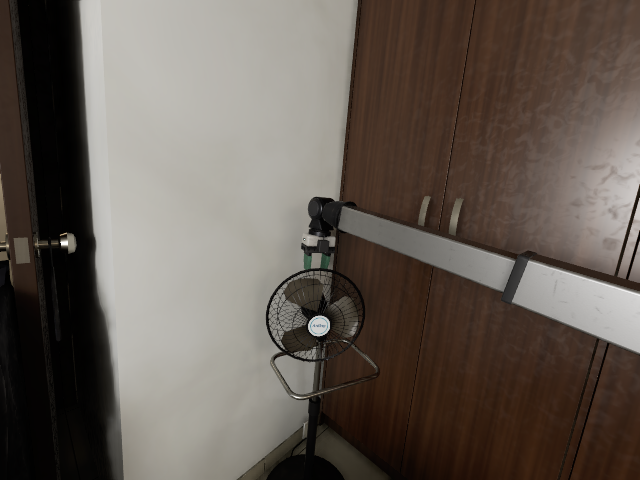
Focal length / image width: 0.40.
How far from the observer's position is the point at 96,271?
0.754 m

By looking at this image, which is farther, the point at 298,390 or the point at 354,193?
the point at 298,390

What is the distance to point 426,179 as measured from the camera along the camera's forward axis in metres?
0.914

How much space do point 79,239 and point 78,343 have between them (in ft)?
1.818

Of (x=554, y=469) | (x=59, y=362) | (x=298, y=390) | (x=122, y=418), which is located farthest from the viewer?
(x=59, y=362)

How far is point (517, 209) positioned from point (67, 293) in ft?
5.998

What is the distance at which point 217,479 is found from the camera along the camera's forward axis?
3.083 ft

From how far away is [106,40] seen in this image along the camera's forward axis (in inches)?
21.03

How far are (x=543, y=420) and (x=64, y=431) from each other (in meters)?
1.856

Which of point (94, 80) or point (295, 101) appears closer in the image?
point (94, 80)

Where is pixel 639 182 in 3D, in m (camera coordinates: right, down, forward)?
(0.714, -0.128, 0.603)

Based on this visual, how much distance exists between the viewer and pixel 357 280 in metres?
1.133

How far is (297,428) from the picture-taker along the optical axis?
1.237m

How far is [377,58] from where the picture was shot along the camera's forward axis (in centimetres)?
100.1

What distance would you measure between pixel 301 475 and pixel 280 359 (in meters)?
0.467

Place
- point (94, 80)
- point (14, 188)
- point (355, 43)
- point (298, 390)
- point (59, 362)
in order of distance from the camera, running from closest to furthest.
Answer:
point (14, 188)
point (94, 80)
point (355, 43)
point (298, 390)
point (59, 362)

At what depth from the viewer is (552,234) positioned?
708mm

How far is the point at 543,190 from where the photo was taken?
71.4cm

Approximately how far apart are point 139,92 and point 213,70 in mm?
196

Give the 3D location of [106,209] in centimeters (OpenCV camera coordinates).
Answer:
(-48.5, -6.9, 61.3)

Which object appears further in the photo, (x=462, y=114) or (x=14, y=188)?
(x=462, y=114)

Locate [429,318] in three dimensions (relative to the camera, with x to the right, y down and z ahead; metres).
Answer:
(0.382, 0.274, 0.941)

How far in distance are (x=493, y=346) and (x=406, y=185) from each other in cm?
57.8
